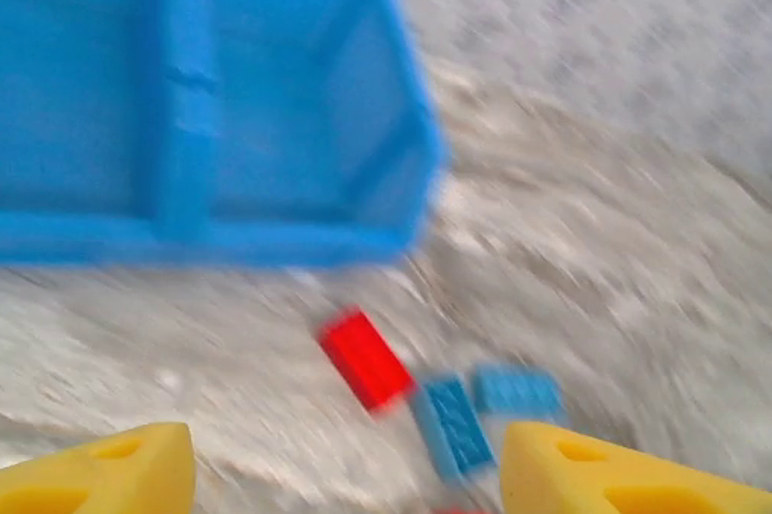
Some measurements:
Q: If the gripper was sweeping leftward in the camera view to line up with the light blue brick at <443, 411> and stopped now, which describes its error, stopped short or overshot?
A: overshot
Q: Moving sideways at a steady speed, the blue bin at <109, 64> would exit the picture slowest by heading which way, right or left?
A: right
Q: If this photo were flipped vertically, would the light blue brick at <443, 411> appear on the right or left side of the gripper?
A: right
